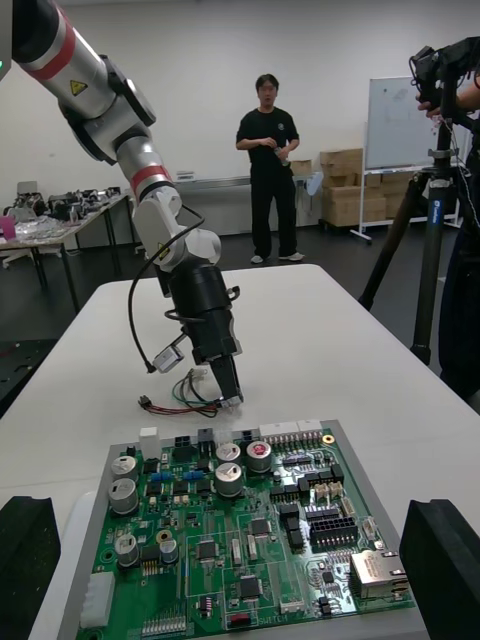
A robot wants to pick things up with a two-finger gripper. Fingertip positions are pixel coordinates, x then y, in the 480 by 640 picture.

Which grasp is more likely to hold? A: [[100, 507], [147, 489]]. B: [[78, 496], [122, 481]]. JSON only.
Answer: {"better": "A", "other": "misses"}

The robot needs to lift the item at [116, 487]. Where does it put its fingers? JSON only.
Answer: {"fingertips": [[102, 511], [147, 493]]}

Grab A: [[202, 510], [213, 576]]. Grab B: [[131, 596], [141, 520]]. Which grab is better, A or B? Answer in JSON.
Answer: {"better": "B", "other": "misses"}

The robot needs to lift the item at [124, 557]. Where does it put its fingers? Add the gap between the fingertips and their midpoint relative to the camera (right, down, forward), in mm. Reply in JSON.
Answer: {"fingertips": [[144, 534], [144, 574]], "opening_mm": 26, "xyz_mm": [-53, 137, 229]}

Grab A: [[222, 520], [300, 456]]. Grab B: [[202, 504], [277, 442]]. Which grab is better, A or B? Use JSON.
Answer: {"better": "B", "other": "slips"}

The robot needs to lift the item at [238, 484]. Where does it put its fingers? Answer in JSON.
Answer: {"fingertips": [[190, 430], [273, 483]]}

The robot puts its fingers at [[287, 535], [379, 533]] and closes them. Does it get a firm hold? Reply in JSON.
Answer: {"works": true}

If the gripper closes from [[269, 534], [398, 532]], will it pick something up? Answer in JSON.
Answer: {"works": true}

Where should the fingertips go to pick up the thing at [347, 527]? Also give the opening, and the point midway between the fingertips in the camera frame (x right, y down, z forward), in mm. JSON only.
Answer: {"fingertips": [[327, 513], [337, 553]], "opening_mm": 27, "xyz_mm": [59, 127, 234]}

